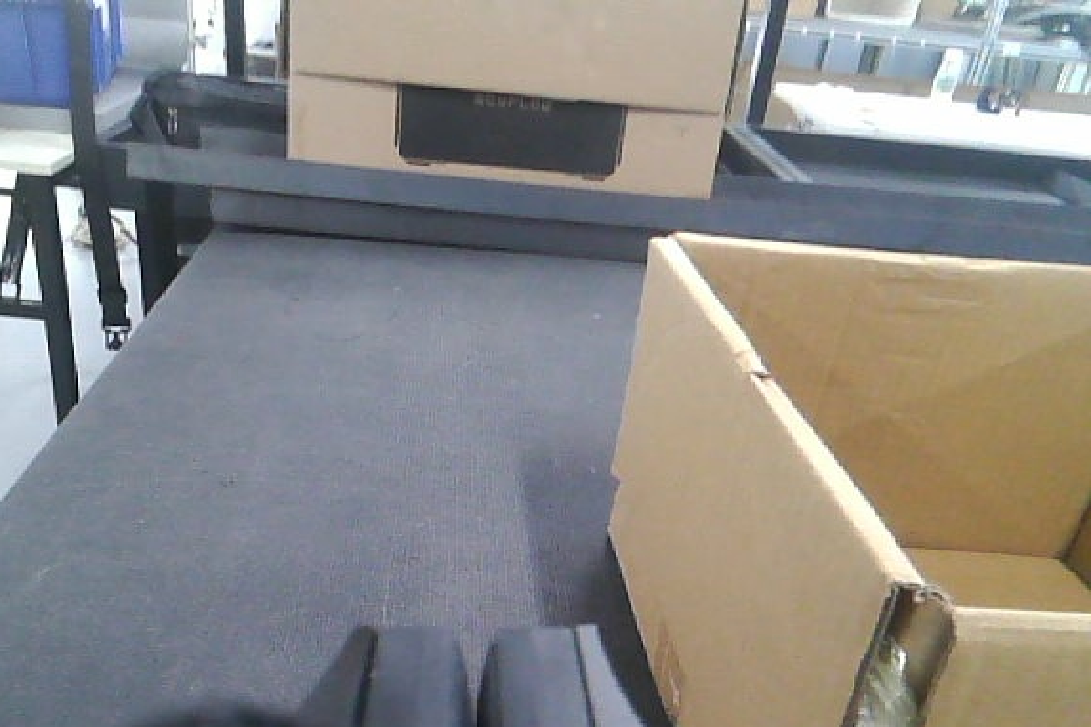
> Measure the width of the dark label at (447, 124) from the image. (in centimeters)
approx. 7.5 cm
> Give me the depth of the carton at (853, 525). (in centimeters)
approx. 26.7 cm
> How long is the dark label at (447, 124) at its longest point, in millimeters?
approx. 242 mm
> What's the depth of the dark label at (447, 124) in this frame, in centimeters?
approx. 101.4 cm
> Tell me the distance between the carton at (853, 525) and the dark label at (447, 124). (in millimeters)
approx. 831 mm
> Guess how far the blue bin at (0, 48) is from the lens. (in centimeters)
approx. 144.1 cm
